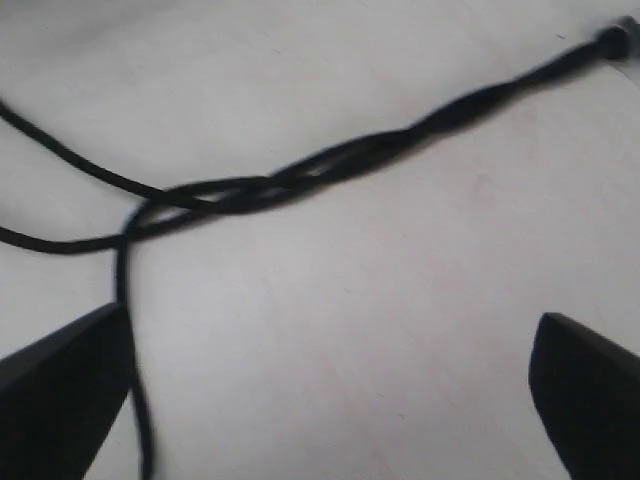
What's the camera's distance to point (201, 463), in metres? 0.244 metres
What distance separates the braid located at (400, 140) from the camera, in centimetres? 30.4 centimetres
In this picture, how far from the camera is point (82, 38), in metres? 0.305 metres
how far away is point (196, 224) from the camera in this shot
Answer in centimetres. 27.9 centimetres
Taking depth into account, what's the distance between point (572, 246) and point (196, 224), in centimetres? 22.8 centimetres
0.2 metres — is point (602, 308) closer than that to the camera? No
